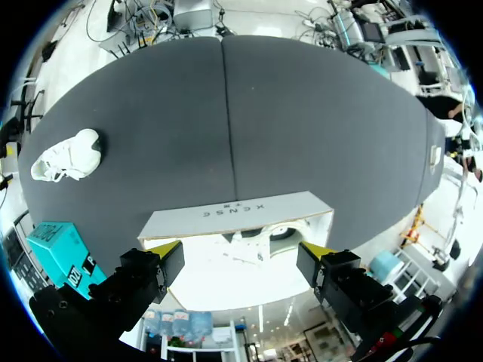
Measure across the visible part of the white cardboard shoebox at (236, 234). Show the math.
True size ~ 12.1 cm
Edges: (232, 201), (240, 260)
Size in the image = sqrt((240 - 232)**2 + (260 - 201)**2) = 60 px
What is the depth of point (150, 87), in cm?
23.9
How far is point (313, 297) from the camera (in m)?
2.03
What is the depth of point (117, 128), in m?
0.25
